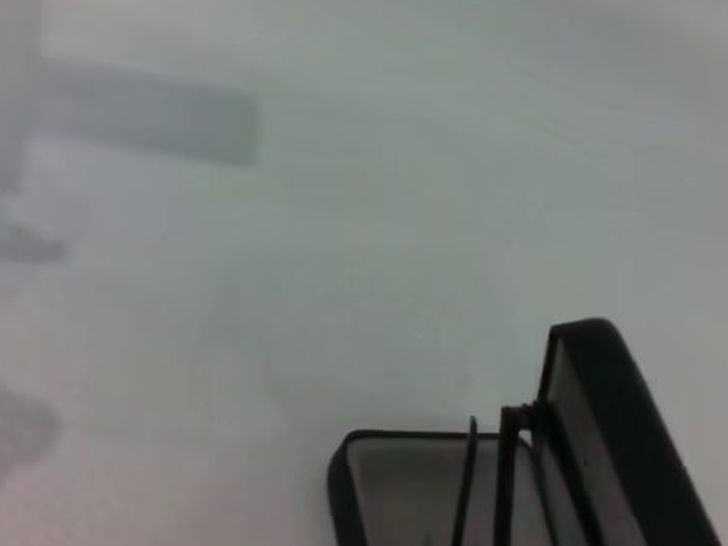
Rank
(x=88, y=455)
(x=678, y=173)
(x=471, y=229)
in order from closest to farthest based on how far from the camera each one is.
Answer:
(x=88, y=455) → (x=471, y=229) → (x=678, y=173)

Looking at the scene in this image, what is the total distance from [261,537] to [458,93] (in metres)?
0.276

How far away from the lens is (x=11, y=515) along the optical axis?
265mm

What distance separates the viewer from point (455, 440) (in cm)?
32.1

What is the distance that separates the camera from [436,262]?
1.315 ft

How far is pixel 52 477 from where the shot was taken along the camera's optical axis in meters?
0.276

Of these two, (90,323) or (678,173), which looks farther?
(678,173)

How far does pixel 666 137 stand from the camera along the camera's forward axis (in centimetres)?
55.1

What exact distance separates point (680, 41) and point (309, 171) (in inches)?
14.07

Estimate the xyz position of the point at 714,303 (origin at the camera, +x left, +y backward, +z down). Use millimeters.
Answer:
(-172, -464, 15)

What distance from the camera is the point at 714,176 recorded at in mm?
544

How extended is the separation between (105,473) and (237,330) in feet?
0.234

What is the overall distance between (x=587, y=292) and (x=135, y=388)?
21.6 centimetres

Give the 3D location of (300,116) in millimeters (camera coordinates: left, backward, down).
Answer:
(28, -424, -70)

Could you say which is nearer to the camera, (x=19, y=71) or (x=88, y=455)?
(x=88, y=455)

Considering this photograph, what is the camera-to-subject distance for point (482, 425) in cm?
35.2

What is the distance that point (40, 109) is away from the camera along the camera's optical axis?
36.3cm

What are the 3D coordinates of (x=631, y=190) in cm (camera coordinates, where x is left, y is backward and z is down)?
(-14.2, -49.9, -4.4)

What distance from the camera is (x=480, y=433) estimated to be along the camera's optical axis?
33.0cm

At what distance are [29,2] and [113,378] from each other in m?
0.182

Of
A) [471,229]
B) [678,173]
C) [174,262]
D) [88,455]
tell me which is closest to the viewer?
[88,455]

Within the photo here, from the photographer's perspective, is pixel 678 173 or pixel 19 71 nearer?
pixel 19 71

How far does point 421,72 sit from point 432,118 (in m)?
0.036
